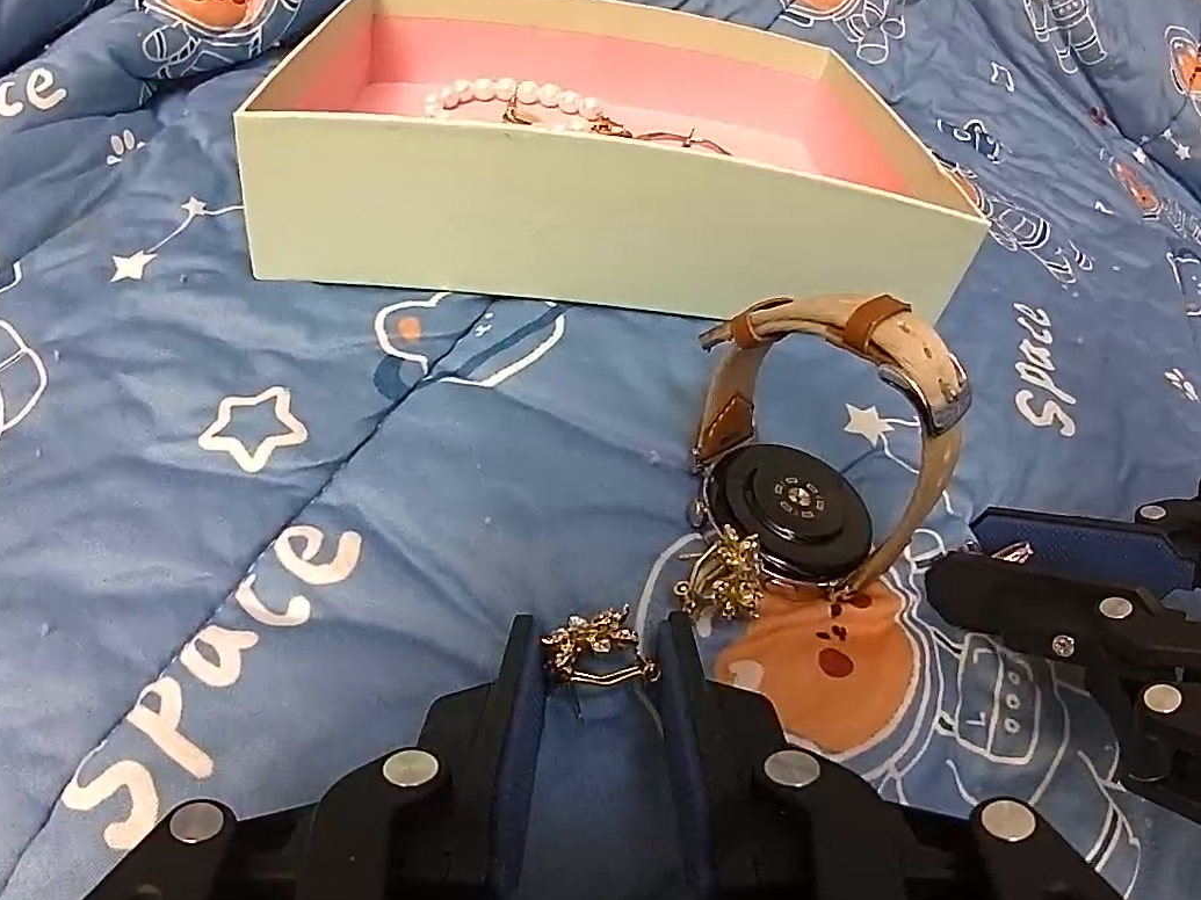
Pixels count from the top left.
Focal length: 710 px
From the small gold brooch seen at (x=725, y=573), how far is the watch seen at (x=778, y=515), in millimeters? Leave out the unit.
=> 20
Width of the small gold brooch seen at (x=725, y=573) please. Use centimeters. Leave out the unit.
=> 1.4
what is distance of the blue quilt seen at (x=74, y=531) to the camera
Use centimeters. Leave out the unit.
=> 10.7
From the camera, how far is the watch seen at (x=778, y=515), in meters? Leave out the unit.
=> 0.146
